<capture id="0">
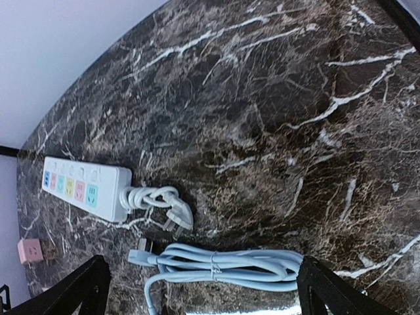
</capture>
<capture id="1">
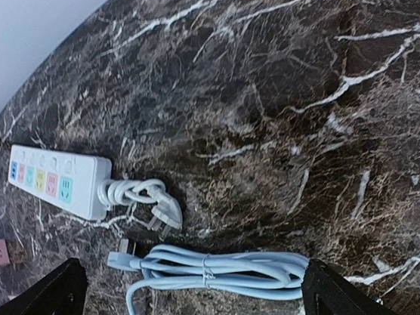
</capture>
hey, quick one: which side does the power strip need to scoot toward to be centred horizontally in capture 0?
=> Right.
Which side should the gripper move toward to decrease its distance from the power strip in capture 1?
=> Left.
